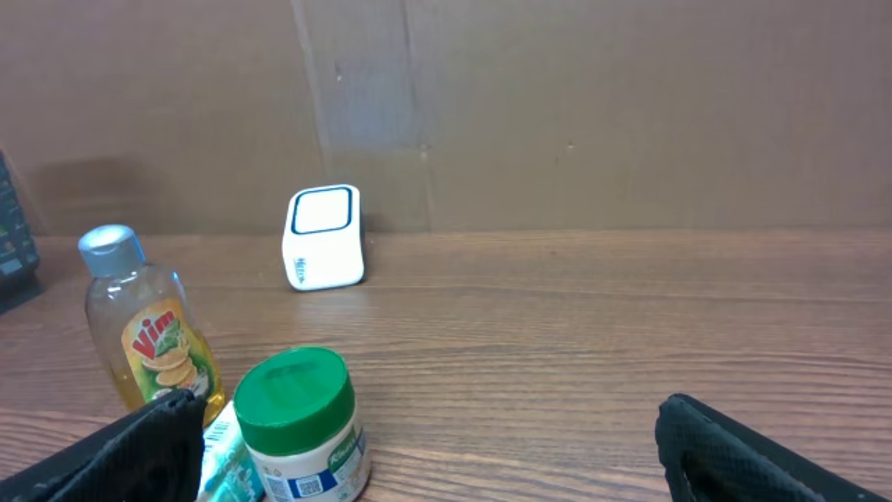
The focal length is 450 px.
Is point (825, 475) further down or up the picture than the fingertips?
down
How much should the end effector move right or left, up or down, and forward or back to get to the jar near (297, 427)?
7.7 centimetres left, then 11.3 centimetres down, then 10.5 centimetres forward
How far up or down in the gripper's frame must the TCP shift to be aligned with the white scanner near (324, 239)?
13.3 centimetres down
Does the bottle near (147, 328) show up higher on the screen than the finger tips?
yes
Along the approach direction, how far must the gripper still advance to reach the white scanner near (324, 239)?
~40.3 centimetres
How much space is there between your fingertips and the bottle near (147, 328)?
~28.8 centimetres
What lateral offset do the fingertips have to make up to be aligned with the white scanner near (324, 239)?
13.8 centimetres left
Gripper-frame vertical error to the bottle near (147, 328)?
10.3 centimetres down
